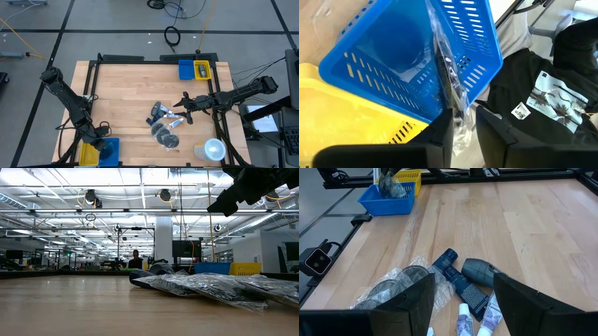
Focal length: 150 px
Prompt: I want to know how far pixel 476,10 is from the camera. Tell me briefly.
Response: 13.1 cm from the camera.

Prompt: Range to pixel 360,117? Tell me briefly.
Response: 16.4 cm.

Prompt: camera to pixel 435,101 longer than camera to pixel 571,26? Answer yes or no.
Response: no

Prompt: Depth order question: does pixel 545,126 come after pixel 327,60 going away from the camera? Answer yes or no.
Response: yes

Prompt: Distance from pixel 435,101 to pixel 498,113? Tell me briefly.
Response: Roughly 58.3 cm.

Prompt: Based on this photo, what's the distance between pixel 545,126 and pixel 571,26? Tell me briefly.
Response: Close to 48.5 cm.

